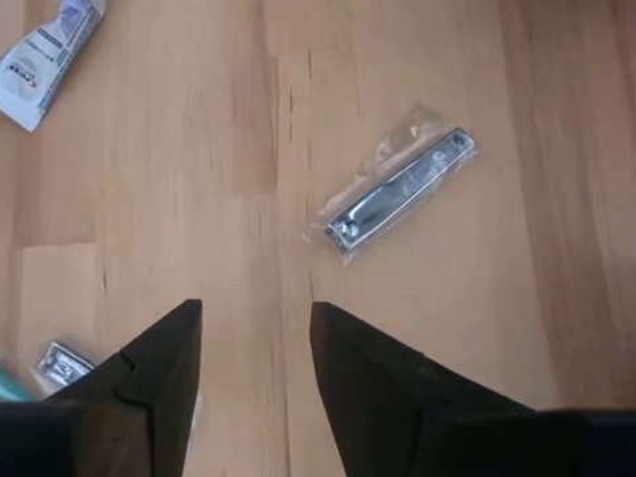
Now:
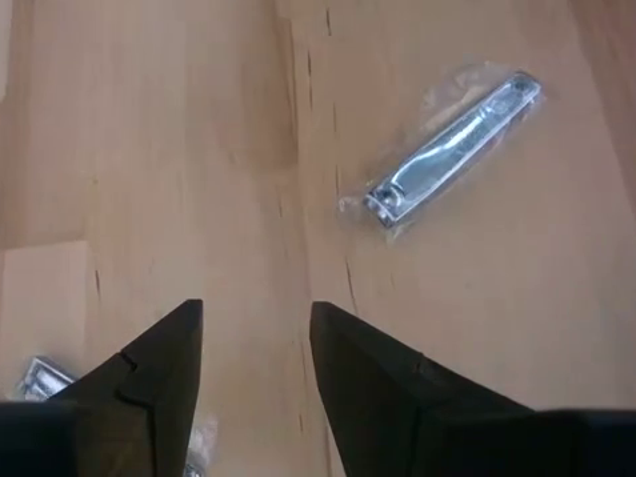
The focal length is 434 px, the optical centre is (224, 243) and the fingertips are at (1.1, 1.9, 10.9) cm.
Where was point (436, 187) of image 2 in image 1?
[384, 222]
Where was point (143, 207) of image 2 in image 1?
[145, 217]
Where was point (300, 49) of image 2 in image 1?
[284, 86]
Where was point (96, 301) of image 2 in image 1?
[104, 296]
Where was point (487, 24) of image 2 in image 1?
[439, 82]
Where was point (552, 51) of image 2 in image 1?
[487, 111]
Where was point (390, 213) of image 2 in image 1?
[346, 242]
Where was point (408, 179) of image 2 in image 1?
[362, 213]
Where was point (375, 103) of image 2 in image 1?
[342, 143]
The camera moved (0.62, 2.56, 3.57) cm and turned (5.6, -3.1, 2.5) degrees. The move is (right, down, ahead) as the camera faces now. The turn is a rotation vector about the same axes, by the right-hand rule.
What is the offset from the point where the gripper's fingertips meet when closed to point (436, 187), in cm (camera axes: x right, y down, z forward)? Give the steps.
Same point in image 1: (384, 222)
Lens distortion: small
With the camera's turn undone = (384, 222) rotated by (-5.6, 3.1, -2.5) degrees = (411, 257)
Disparity in y = 257 - 187 = 70 px
Pixels from centre = 257 - 243 = 14 px
Depth = (focal length * move down - pixels from centre * move ahead) / disparity = (434 * 2.56 - 14 * 3.57) / 70 = (1111.04 - 49.98) / 70 = 1061.06 / 70 = 15.2 cm
Right of the camera = (x - centre x) * depth / focal length = (436 - 224) * 15.2 / 434 = 7.4 cm
Down from the camera = (y - centre y) * depth / focal length = (187 - 243) * 15.2 / 434 = -2.0 cm
From the fingertips = (right, down, depth) - fingertips = (7.4, -2.0, 15.2) - (1.1, 1.9, 10.9) = (6.3, -3.9, 4.3) cm
Is that point where the fingertips would close? no
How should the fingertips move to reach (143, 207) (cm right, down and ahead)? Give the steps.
Same point in image 1: (145, 217)
Lens distortion: small
With the camera's turn undone = (145, 217) rotated by (-5.6, 3.1, -2.5) degrees = (169, 262)
Disparity in y = 262 - 207 = 55 px
Pixels from centre = 262 - 243 = 19 px
Depth = (focal length * move down - pixels from centre * move ahead) / disparity = (434 * 2.56 - 19 * 3.57) / 55 = (1111.04 - 67.83) / 55 = 1043.21 / 55 = 19.0 cm
Right of the camera = (x - centre x) * depth / focal length = (143 - 224) * 19.0 / 434 = -3.5 cm
Down from the camera = (y - centre y) * depth / focal length = (207 - 243) * 19.0 / 434 = -1.6 cm
From the fingertips = (right, down, depth) - fingertips = (-3.5, -1.6, 19.0) - (1.1, 1.9, 10.9) = (-4.6, -3.5, 8.1) cm
Is that point where the fingertips would close? no
